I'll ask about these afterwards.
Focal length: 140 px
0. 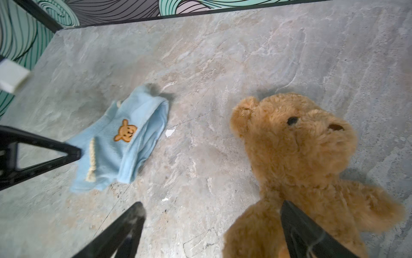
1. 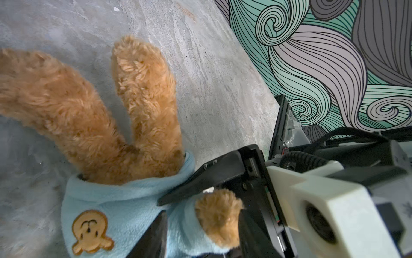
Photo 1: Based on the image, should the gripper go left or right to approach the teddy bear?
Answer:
Left.
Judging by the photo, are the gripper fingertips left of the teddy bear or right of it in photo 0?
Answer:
Left.
